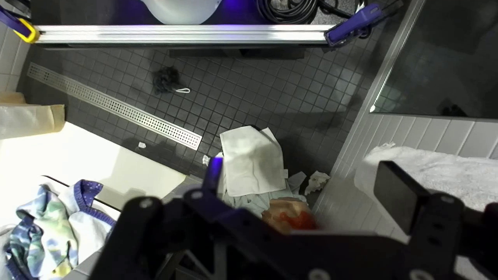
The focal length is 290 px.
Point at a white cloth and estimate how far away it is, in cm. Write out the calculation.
Location: (253, 162)
Endpoints: (249, 126), (256, 193)
Size in pixels = sqrt((256 - 249)**2 + (193 - 126)**2) = 67 px
Real size ~ 30.5 cm
Depth = focal length * real size / size in pixels = 290 * 30.5 / 67 = 132.0 cm
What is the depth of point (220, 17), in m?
0.491
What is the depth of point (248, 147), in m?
1.304
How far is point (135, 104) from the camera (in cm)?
137.5
